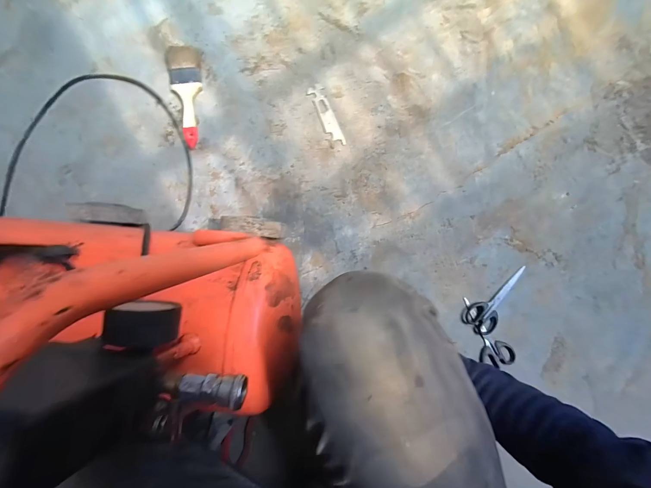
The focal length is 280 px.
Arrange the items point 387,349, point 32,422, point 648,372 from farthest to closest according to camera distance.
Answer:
point 648,372 → point 387,349 → point 32,422

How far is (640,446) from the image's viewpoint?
249 millimetres

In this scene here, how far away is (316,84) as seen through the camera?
58.3 centimetres

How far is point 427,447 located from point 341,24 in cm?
71.3

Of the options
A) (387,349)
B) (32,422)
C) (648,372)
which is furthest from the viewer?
(648,372)

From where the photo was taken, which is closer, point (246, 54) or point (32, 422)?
point (32, 422)

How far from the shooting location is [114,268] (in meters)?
0.117

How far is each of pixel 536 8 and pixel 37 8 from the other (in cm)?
104.4

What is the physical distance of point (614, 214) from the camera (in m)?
0.568

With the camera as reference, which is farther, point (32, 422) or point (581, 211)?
point (581, 211)

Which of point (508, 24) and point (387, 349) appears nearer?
point (387, 349)

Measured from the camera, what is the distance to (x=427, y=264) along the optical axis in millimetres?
569

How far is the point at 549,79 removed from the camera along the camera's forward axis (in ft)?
1.896

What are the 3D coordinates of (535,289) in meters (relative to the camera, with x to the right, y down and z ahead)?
(0.420, 0.090, 0.563)

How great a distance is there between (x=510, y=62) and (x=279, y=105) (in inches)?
19.16

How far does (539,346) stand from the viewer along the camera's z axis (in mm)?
563

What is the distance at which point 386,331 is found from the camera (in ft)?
0.646

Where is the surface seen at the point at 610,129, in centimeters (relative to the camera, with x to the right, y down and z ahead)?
(57.7, -23.3, 57.0)

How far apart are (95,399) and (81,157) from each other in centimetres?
64.1

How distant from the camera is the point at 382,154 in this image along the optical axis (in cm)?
57.7

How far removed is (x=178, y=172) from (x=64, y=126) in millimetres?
268

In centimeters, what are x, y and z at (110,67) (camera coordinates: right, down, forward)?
(-44.9, -36.9, 58.7)

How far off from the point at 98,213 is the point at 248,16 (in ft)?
1.621
